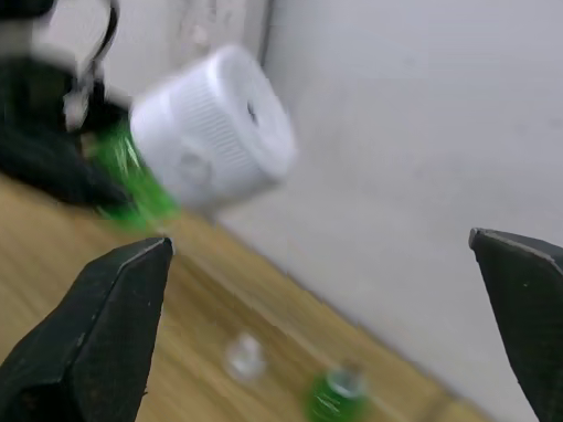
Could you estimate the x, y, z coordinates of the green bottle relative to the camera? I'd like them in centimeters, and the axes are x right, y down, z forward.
(3.7, 14.6, 31.4)
